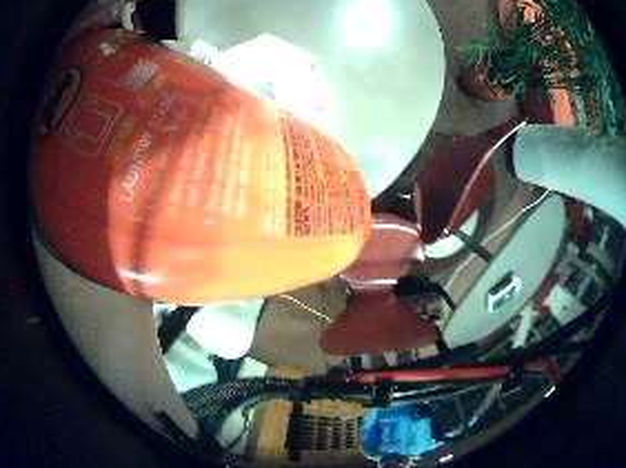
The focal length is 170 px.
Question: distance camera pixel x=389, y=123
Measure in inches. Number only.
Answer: 9.9

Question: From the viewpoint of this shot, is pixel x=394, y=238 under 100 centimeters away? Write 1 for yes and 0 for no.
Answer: 1

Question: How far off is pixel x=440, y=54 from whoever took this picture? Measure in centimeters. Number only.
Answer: 14.2

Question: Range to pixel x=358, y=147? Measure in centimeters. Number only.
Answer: 28.4

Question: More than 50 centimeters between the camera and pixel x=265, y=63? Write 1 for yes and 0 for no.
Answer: 0

